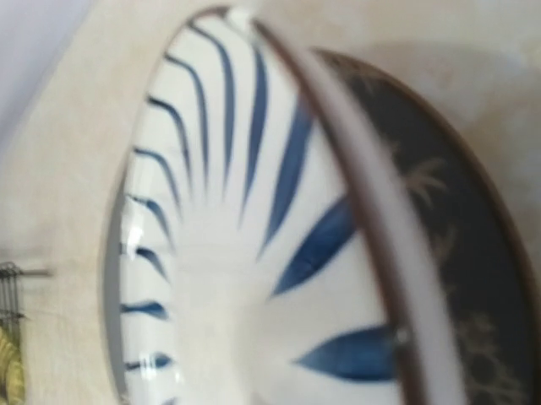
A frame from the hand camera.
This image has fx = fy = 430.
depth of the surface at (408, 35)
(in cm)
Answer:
13.1 cm
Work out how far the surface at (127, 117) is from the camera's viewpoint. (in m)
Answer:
0.259 m
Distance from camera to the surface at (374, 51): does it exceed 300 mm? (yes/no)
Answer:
No
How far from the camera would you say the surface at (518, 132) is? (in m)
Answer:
0.108 m
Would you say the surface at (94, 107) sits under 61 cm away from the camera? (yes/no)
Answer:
Yes
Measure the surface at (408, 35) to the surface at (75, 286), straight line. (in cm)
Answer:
28.7 cm
